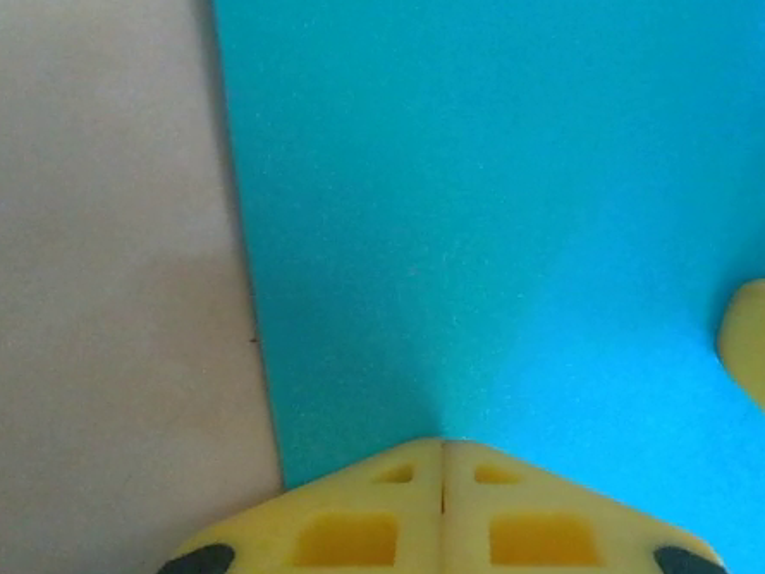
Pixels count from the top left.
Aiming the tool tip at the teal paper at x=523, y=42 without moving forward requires 0.9 cm right and 5.8 cm up.
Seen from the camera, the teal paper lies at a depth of 7.6 cm.
